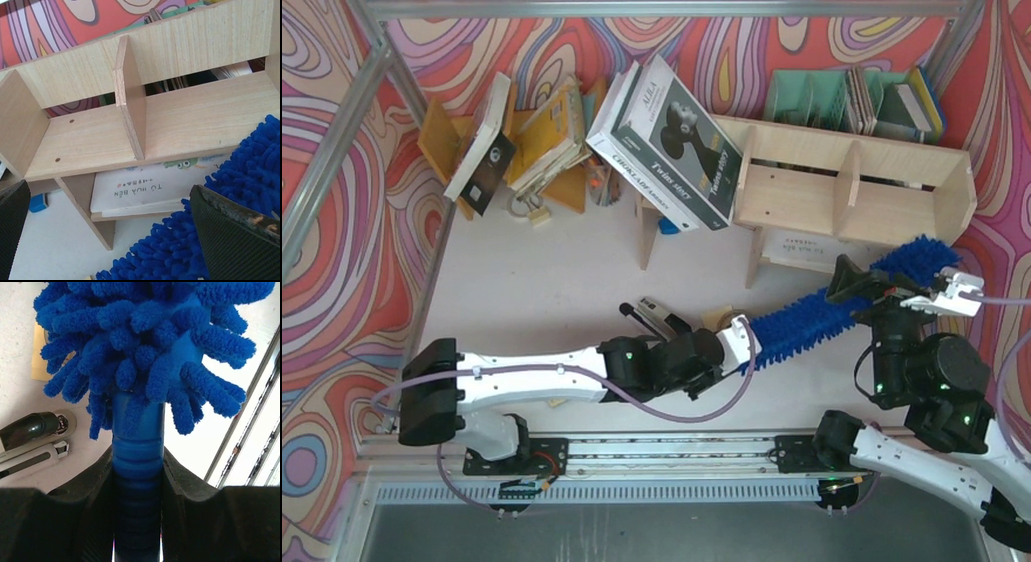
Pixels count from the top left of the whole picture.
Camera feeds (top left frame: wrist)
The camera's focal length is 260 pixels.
In camera coordinates, the pale book at 158,188 has a depth of 16.9 in.
The pale book at 158,188 is positioned to the gripper's right.
